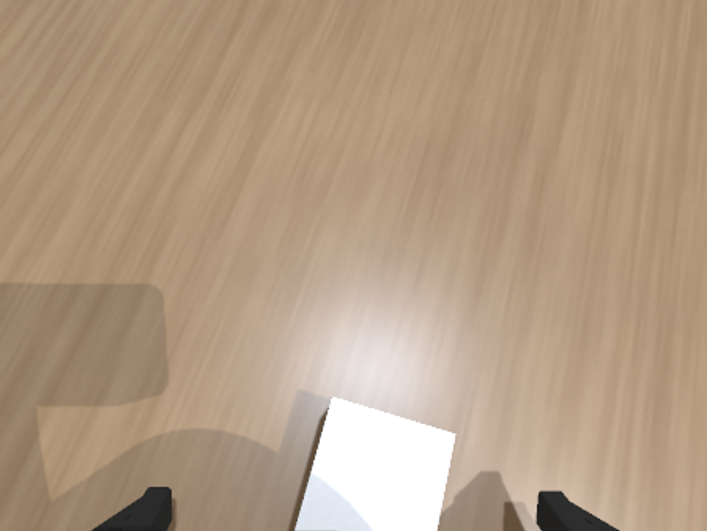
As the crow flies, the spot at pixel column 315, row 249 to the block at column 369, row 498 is 80 mm.
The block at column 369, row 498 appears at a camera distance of 123 mm.
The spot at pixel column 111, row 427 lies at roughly 144 mm from the camera.
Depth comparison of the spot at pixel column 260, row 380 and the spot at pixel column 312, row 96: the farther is the spot at pixel column 312, row 96.
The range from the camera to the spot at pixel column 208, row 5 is 206 mm.
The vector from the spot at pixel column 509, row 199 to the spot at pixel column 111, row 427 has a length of 151 mm.
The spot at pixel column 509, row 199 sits 183 mm from the camera.
